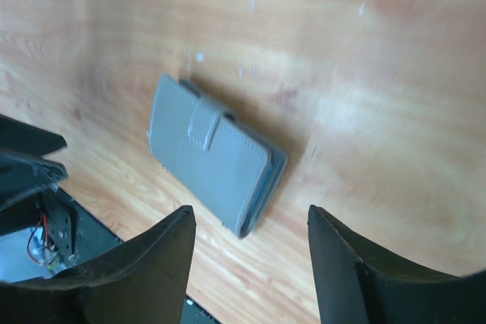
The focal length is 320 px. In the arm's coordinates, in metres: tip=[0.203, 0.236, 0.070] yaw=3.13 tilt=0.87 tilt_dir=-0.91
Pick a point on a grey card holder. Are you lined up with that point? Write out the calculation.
Grey card holder: at (222, 160)
Going straight down, the gripper lands at: (302, 184)
Error right in the image ≈ -0.040 m
Error up in the image ≈ 0.016 m
Image right, in the arm's axes = (cos(yaw), sin(yaw)) = (cos(3.13), sin(3.13)) = (-1.000, 0.012)
Image up, in the arm's axes = (-sin(yaw), cos(yaw)) = (-0.012, -1.000)
Move = error right × image right + error up × image up = -0.040 × (-1.000, 0.012) + 0.016 × (-0.012, -1.000) = (0.040, -0.016) m
Goal = tip + move = (0.203, 0.236) + (0.040, -0.016) = (0.243, 0.220) m
Distance to move = √(0.040² + (-0.016)²) = 0.043 m
Lined up (within 0.02 m)? 0.043 ≥ 0.02, so no
